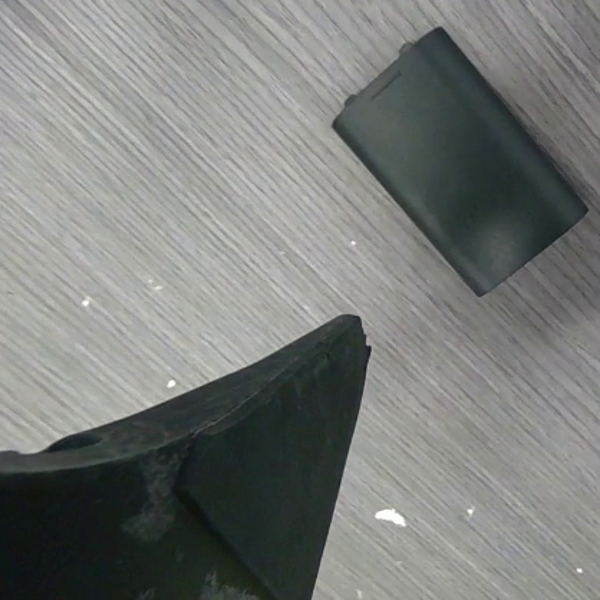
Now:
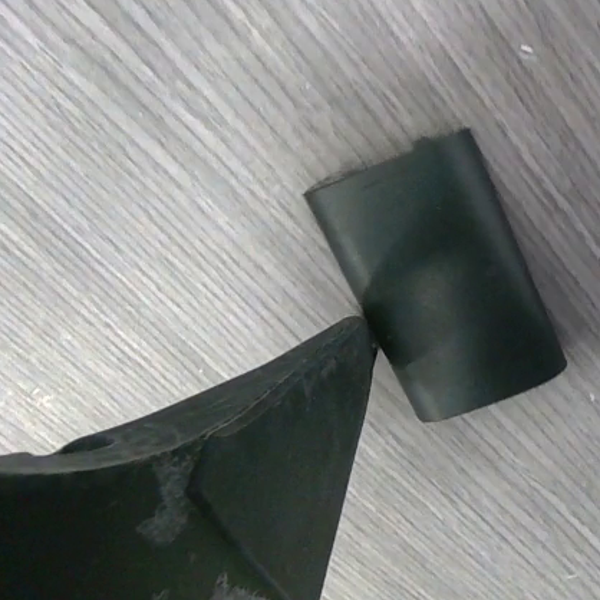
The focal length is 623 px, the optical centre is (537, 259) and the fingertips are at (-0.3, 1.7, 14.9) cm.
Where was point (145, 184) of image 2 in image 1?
[234, 82]
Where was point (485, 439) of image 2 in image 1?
[531, 306]
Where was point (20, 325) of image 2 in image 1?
[138, 219]
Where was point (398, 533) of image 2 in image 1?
[460, 410]
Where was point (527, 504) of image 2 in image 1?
[576, 374]
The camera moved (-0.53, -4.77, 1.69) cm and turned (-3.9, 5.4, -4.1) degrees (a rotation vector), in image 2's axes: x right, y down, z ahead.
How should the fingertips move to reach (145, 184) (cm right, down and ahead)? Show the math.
Same point in image 1: (234, 82)
Lens distortion: small
Without the rotation = (234, 82) rotated by (3.9, -5.4, 4.1) degrees = (166, -1)
Shift in y = -1 - 184 = -185 px
Pixels from centre = -1 - 259 = -260 px
Depth = (focal length * move down - pixels from centre * move ahead) / shift = (623 * (-4.77) - (-260) * 1.69) / (-185) = (-2971.71 - (-439.4)) / (-185) = -2532.31 / (-185) = 13.7 cm
Right of the camera = (x - centre x) * depth / focal length = (145 - 537) * 13.7 / 623 = -8.6 cm
Down from the camera = (y - centre y) * depth / focal length = (184 - 259) * 13.7 / 623 = -1.6 cm
Offset = (right, down, depth) - fingertips = (-8.6, -1.6, 13.7) - (-0.3, 1.7, 14.9) = (-8.3, -3.3, -1.2) cm
If I closed now, would that point be between the fingertips? no
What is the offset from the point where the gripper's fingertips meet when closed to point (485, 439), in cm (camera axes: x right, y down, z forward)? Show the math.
Same point in image 1: (531, 306)
Lens distortion: small
Without the rotation = (531, 306) rotated by (3.9, -5.4, 4.1) degrees = (470, 261)
Shift in y = 261 - 439 = -178 px
Pixels from centre = 261 - 259 = 2 px
Depth = (focal length * move down - pixels from centre * move ahead) / shift = (623 * (-4.77) - 2 * 1.69) / (-178) = (-2971.71 - 3.38) / (-178) = -2975.09 / (-178) = 16.7 cm
Right of the camera = (x - centre x) * depth / focal length = (485 - 537) * 16.7 / 623 = -1.4 cm
Down from the camera = (y - centre y) * depth / focal length = (439 - 259) * 16.7 / 623 = 4.8 cm
Offset = (right, down, depth) - fingertips = (-1.4, 4.8, 16.7) - (-0.3, 1.7, 14.9) = (-1.1, 3.1, 1.8) cm
If I closed now, would that point be between the fingertips? no
